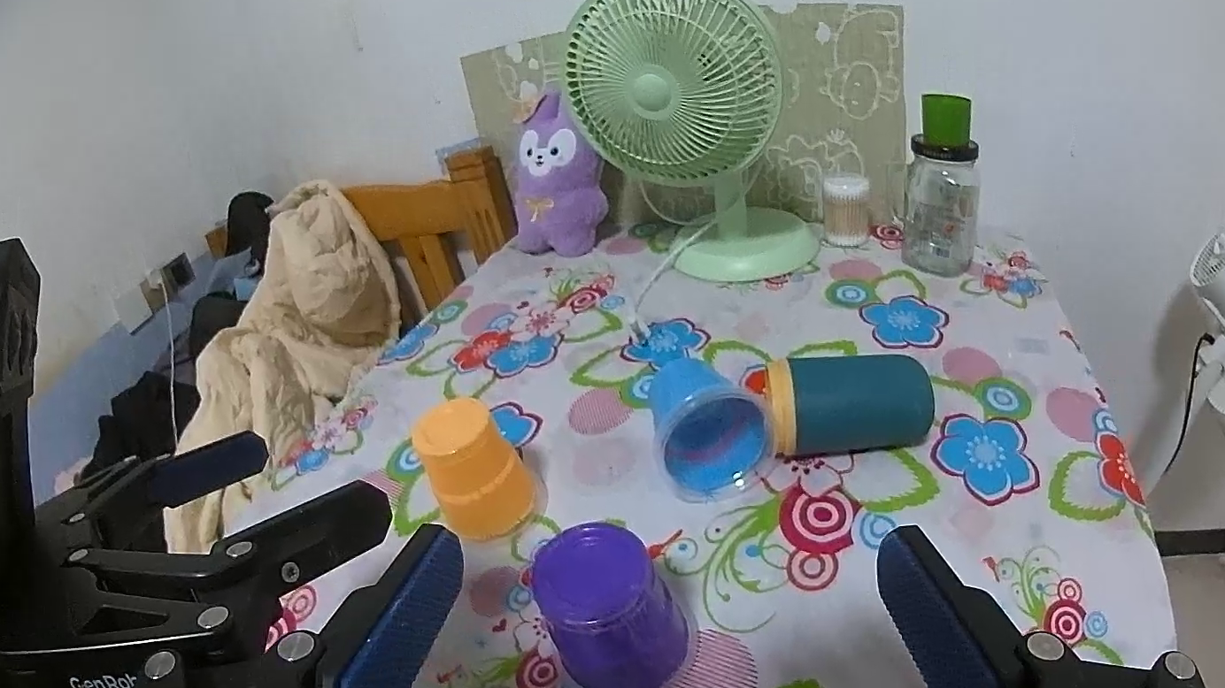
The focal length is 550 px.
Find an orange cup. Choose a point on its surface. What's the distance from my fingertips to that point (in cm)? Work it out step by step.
Where the fingertips would meet: at (673, 530), depth ≈ 12.9 cm
Orange cup: at (483, 487), depth ≈ 31.2 cm
Forward = object depth − fingertip depth = 31.2 − 12.9 = 18.3 cm
Right of the fingertips ≈ -11.3 cm
Down from the fingertips ≈ 2.8 cm
Distance = √(forward² + right² + down²) = √(18.3² + (-11.3)² + 2.8²) = 21.7 cm
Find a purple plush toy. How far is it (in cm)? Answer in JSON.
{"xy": [562, 204], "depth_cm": 64.6}
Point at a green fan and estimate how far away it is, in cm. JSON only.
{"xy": [670, 60], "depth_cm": 40.5}
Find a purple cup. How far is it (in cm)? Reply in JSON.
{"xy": [620, 635], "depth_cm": 20.6}
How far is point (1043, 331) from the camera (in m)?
0.419
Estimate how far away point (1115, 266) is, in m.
0.549
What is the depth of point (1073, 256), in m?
0.569
